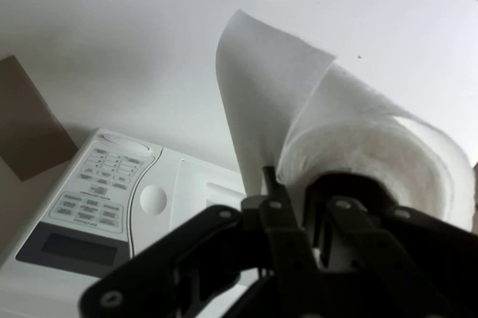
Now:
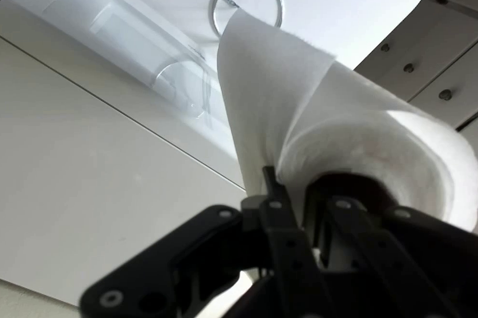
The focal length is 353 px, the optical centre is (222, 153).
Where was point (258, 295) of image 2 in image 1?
on the gripper
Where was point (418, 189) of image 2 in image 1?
moved
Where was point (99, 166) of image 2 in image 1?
out of view
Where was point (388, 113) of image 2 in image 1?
moved
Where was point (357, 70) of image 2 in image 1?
hidden
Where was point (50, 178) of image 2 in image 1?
out of view
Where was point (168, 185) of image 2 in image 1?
out of view
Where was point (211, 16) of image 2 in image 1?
hidden
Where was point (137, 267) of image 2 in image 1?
on the gripper
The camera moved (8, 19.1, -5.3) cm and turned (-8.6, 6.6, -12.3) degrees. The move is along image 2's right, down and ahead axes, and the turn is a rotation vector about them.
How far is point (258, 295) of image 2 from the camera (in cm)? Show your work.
Match in image 1: it moves with the camera, so can't triangulate
Depth: about 8.7 cm
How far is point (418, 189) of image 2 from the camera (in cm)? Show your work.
Match in image 1: it moved, so can't triangulate
Depth: about 14.7 cm
